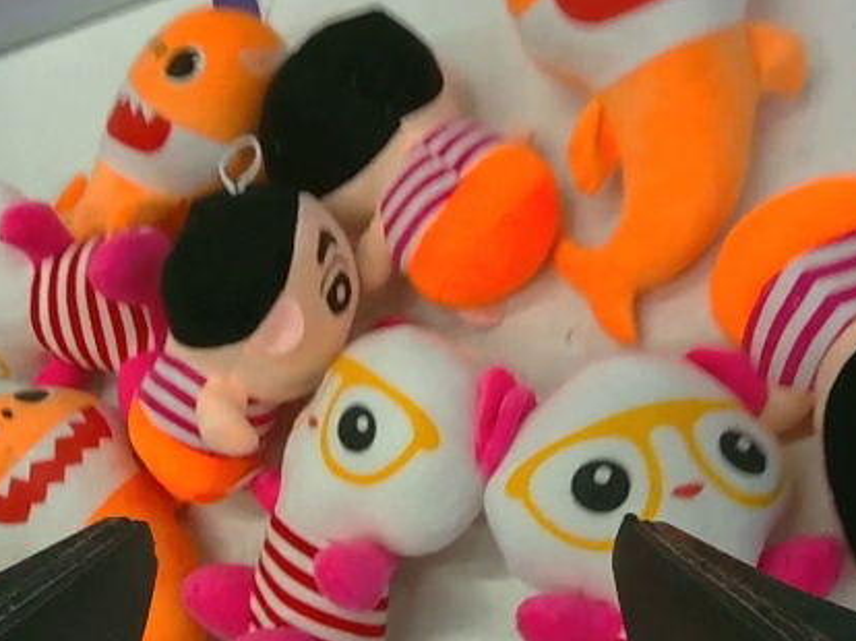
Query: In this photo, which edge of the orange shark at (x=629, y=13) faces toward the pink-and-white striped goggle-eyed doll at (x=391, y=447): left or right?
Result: left
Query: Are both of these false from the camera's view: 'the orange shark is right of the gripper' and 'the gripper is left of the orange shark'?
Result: no
